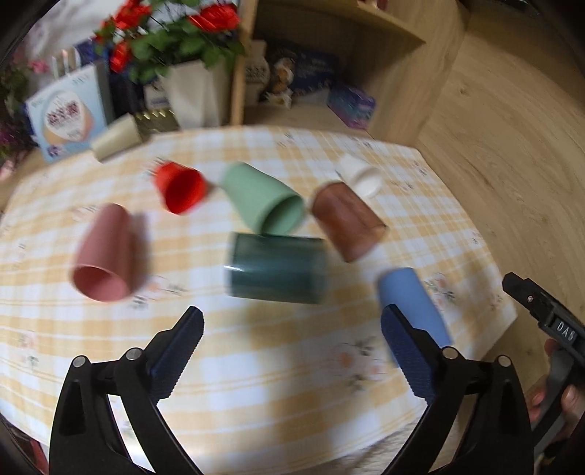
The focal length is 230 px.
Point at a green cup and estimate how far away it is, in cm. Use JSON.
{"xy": [259, 197], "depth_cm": 24.4}
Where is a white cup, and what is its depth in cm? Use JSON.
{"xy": [358, 170], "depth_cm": 33.7}
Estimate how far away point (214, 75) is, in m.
0.34
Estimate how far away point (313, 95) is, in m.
0.67
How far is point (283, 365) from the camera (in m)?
0.20
